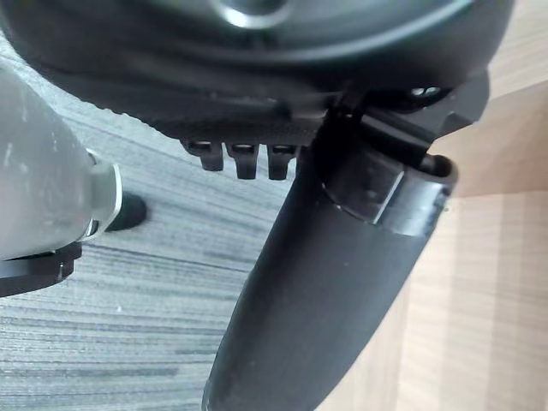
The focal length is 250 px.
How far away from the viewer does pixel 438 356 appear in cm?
62.4

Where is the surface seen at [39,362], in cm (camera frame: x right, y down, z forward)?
(-37.3, 22.0, 38.7)

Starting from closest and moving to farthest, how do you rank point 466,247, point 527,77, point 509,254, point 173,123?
point 173,123, point 527,77, point 509,254, point 466,247

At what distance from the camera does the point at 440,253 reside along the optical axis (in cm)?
67.3

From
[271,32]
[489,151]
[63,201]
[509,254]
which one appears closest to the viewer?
[271,32]

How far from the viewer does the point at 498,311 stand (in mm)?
548

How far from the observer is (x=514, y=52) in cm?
28.5

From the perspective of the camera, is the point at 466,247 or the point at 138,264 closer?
the point at 138,264

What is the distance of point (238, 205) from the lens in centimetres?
55.5

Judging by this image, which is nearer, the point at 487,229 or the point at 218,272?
the point at 218,272

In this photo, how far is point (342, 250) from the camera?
5.1 centimetres

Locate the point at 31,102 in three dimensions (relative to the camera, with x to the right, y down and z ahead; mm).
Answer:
(-95, -44, 95)

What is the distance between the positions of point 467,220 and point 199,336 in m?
0.67

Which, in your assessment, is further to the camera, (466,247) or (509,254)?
(466,247)

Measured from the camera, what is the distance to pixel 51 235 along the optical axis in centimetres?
11.5

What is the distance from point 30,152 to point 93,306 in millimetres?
431

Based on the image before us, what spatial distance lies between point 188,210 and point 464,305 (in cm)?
65.7

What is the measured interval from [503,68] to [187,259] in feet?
1.82

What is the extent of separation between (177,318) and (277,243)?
50.6 cm

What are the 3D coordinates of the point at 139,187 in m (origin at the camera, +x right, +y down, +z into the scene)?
(-0.259, -0.055, 0.462)

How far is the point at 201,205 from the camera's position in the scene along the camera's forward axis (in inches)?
20.29

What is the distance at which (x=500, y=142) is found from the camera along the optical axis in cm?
41.4

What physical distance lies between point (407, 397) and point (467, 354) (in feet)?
0.67
